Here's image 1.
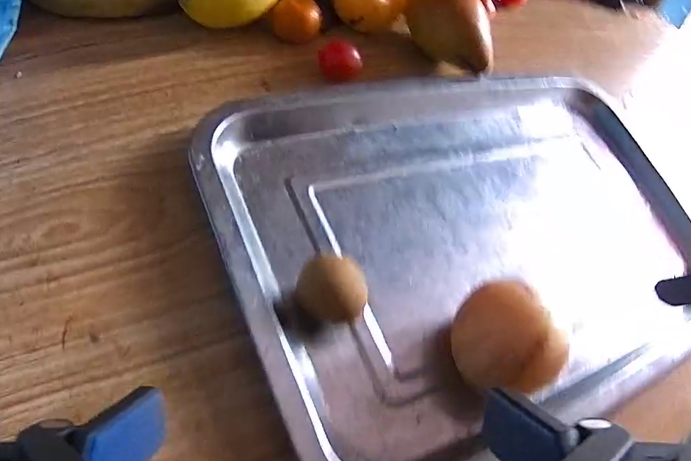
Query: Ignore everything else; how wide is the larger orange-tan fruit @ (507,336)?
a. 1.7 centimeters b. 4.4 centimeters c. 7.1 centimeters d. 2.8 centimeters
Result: b.
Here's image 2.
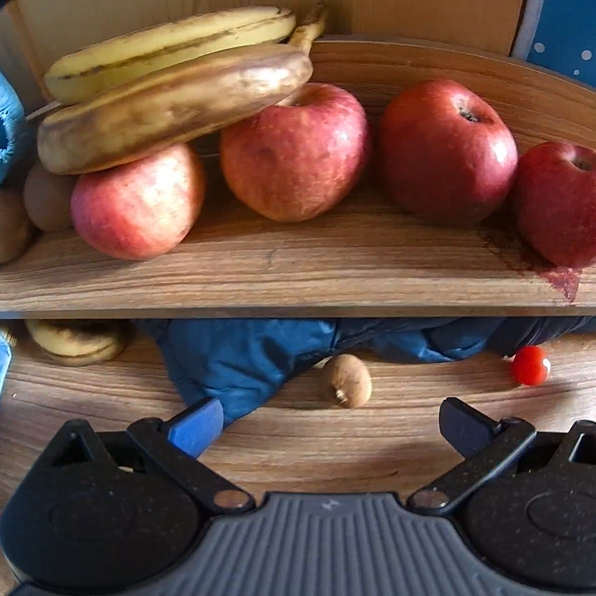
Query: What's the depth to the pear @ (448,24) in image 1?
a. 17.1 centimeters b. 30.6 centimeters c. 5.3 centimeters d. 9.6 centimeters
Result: b.
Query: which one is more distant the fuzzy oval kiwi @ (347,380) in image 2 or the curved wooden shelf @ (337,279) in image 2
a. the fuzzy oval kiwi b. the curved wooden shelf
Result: a.
